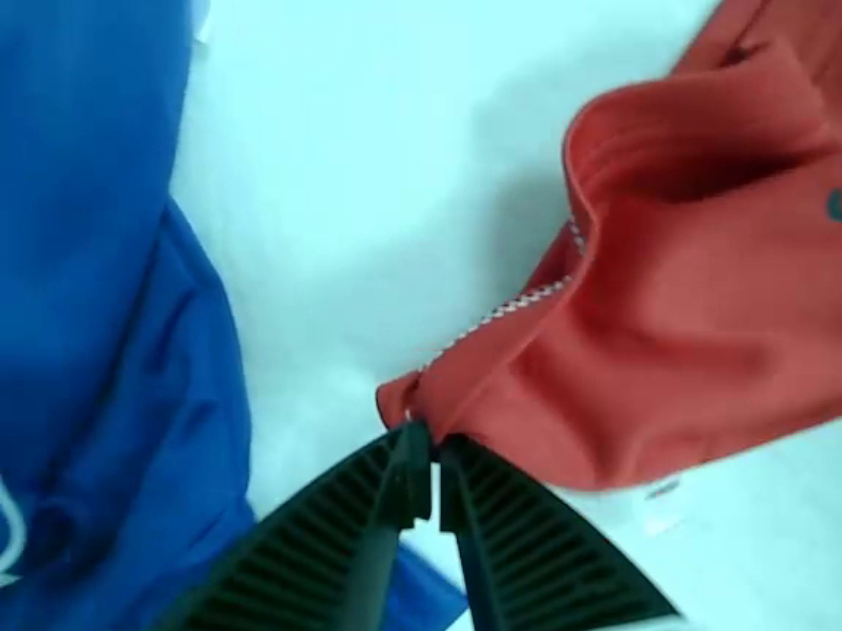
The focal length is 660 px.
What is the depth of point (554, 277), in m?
0.147
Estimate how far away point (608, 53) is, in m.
0.140
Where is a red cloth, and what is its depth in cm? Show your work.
Pixel: (747, 299)
Endpoints: (610, 94), (734, 451)
Apparent size = √((734 − 610)² + (451 − 94)²) = 378 px
Real size ≈ 8.4 cm
Depth = focal length × real size / apparent size = 660 × 8.4 / 378 = 14.7 cm
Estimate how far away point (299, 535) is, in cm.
9.8
